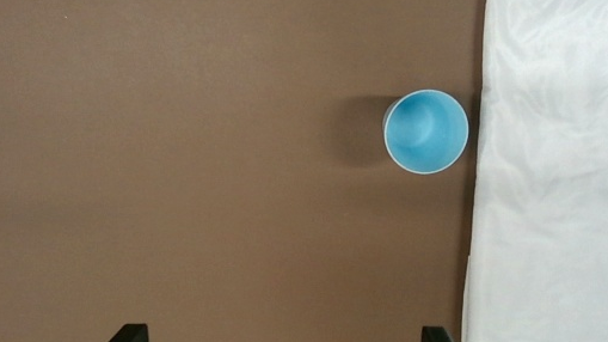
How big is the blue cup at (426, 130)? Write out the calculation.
Physical size: about 8.2 cm
Opposite edges: (426, 90), (426, 173)
Size in pixels = 173 - 90 = 83 px
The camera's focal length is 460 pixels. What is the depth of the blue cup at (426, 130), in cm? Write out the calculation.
Depth = focal length * physical size / size in pixels = 460 * 8.2 / 83 = 45.4 cm
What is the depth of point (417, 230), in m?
0.528
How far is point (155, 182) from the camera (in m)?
0.518
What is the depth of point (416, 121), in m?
0.497
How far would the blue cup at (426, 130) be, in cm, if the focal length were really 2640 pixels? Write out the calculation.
Depth = focal length * physical size / size in pixels = 2640 * 8.2 / 83 = 260.8 cm
